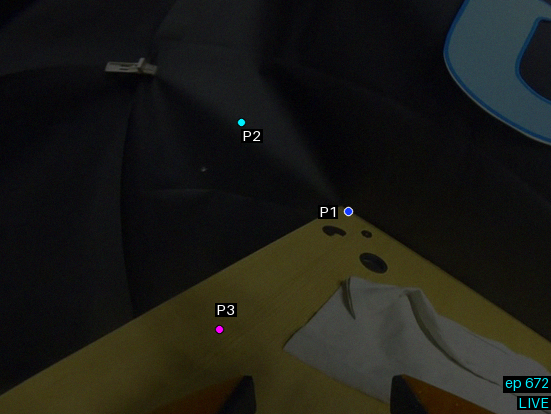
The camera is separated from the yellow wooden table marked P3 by 270 millimeters.
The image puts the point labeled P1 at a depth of 605 millimeters.
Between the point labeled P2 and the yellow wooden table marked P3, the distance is 418 millimeters.
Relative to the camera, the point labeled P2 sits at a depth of 534 millimeters.
